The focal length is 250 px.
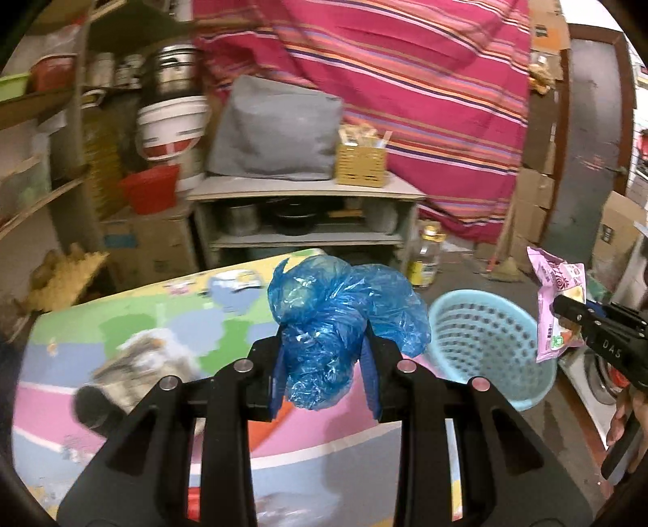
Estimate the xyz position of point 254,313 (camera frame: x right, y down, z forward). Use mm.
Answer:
(-107, 86, 373)

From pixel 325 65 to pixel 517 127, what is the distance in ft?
3.82

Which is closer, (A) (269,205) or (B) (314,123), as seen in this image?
(B) (314,123)

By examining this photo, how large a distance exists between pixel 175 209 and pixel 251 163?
31.0cm

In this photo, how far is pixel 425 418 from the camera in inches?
2.00

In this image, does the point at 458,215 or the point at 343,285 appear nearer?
the point at 343,285

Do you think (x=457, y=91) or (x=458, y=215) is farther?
(x=458, y=215)

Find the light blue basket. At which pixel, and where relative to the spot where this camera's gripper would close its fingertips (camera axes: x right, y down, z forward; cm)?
[486,345], offset (33.6, 14.5, 28.3)

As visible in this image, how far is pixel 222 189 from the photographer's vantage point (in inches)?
28.41

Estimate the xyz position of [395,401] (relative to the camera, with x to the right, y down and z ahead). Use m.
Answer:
(0.021, 0.042, 0.063)

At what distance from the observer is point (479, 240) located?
1.43m

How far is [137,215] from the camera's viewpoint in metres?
0.64

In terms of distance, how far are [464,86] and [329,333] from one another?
138.8cm

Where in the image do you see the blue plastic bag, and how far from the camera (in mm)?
[324, 324], 103 mm

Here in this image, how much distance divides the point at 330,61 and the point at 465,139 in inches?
29.85

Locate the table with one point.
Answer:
(60, 361)

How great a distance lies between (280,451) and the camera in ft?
0.65

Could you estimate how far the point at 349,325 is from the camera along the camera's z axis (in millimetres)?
106

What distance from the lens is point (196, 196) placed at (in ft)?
2.26

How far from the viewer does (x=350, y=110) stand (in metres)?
0.92
